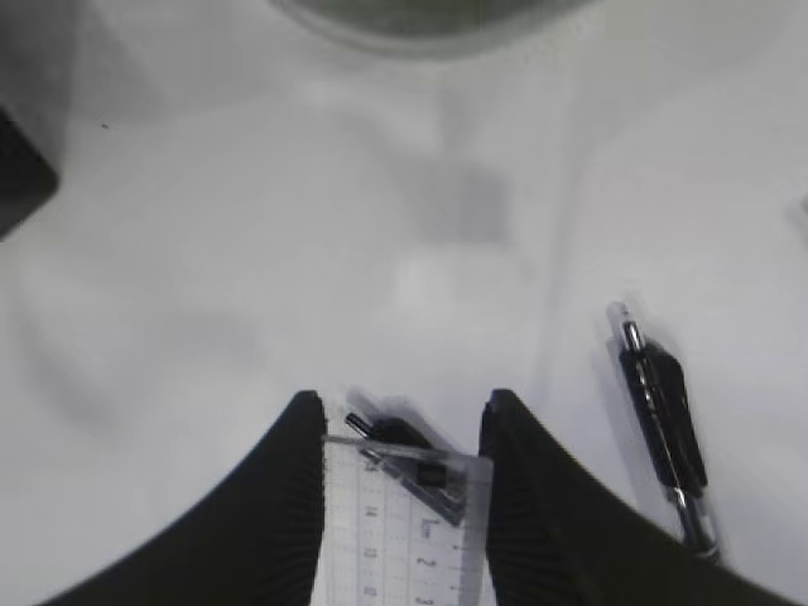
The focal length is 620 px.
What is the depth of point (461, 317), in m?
0.193
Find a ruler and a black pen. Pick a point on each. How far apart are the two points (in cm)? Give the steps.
Ruler: at (394, 554), depth ≈ 12.1 cm
Black pen: at (652, 371), depth ≈ 18.2 cm
Offset in the image plane ≈ 7.9 cm
Depth offset = 18.2 - 12.1 = 6.1 cm
Distance = √(offset in the image plane² + depth offset²) = √(7.9² + 6.1²) = 10.0 cm
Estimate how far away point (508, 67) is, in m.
0.170
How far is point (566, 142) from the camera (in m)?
0.174
